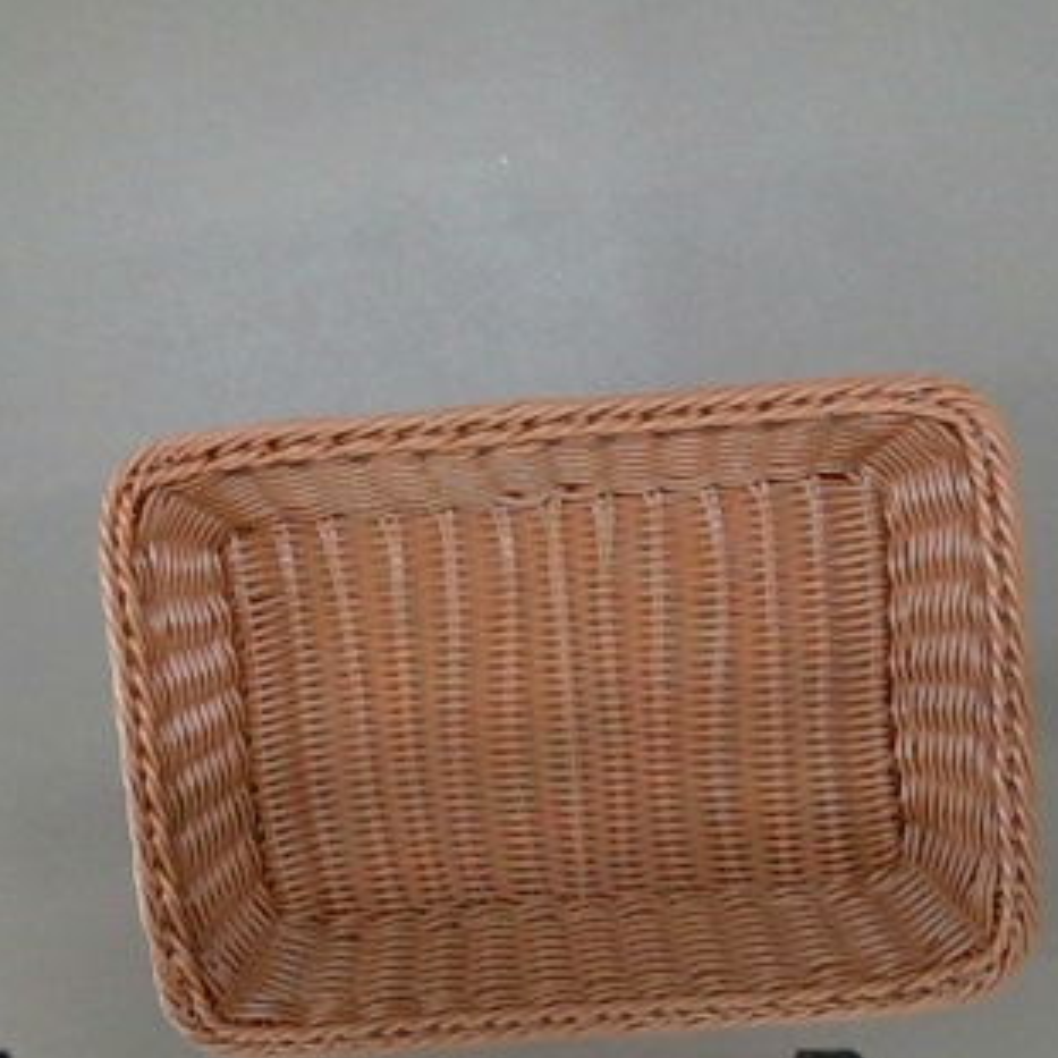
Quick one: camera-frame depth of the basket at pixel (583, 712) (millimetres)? Around 559 mm.
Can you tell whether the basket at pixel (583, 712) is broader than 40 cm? no
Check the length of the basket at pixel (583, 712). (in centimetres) Maybe 33.9 cm.
